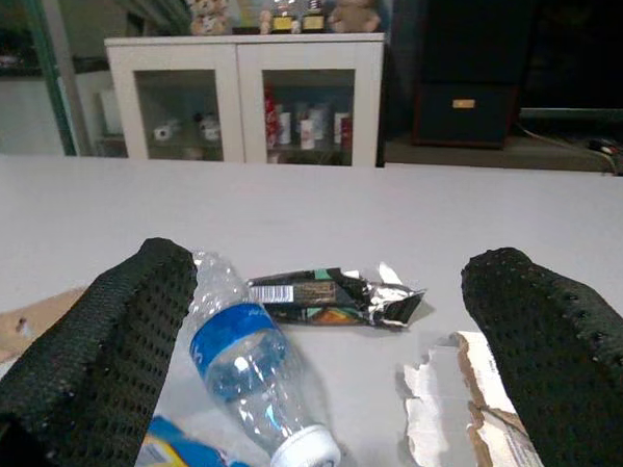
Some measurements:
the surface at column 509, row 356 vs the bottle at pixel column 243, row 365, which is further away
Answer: bottle at pixel column 243, row 365
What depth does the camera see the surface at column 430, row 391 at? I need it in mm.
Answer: 225
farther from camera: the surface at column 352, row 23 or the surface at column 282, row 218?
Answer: surface at column 352, row 23
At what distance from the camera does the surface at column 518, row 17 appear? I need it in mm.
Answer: 871
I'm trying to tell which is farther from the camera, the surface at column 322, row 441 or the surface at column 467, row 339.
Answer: surface at column 467, row 339
